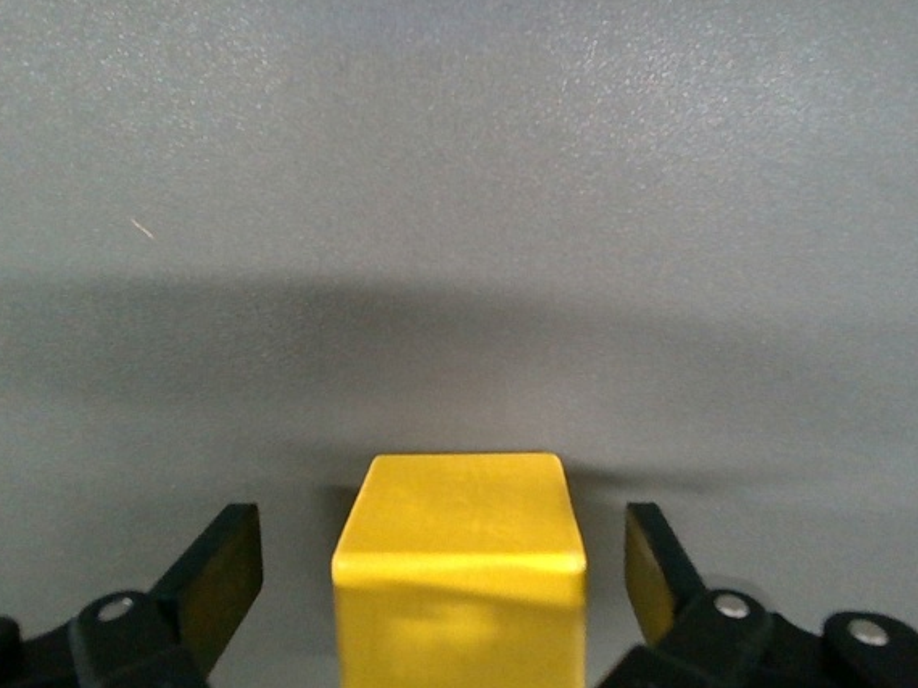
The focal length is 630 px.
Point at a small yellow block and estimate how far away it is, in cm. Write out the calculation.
Position in the image: (458, 564)
Endpoints: (332, 571), (585, 571)
Size in pixels = 585 - 332 = 253 px
Real size: about 4.5 cm
Depth = focal length * real size / size in pixels = 630 * 4.5 / 253 = 11.2 cm
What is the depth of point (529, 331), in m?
0.158
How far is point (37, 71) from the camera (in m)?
0.148
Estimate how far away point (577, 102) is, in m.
0.150
